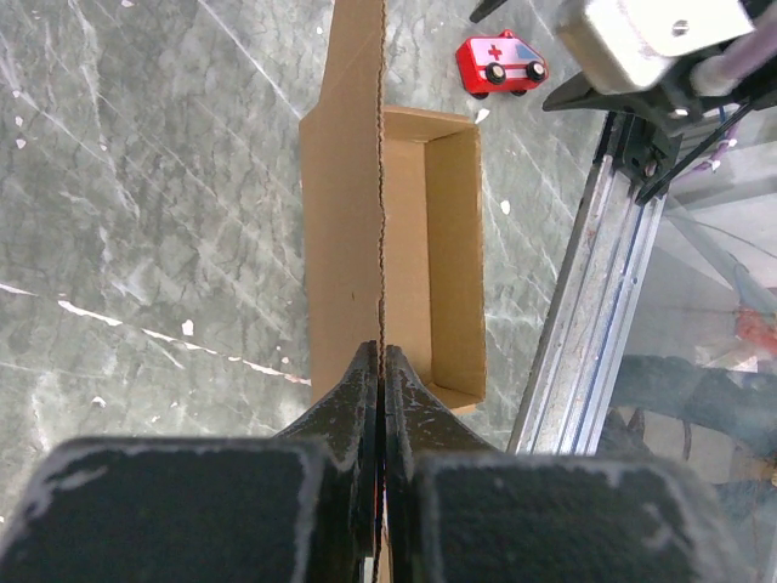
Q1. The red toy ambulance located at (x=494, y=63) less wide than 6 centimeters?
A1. Yes

